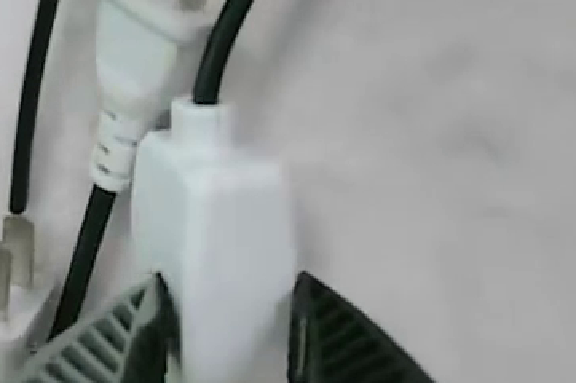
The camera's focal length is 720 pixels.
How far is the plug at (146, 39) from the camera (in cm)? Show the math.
True size: about 1.8 cm
Edge pixels: (97, 30), (200, 49)
Size in pixels = sqrt((200 - 97)^2 + (49 - 30)^2) = 105 px
Depth = focal length * true size / size in pixels = 720 * 1.8 / 105 = 12.3 cm
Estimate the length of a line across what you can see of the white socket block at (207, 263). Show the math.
True size: about 2.6 cm
Edge pixels: (148, 272), (295, 251)
Size in pixels = sqrt((295 - 148)^2 + (272 - 251)^2) = 148 px
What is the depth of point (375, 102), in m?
0.125
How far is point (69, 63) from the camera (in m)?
0.129
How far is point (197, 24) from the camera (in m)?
0.114
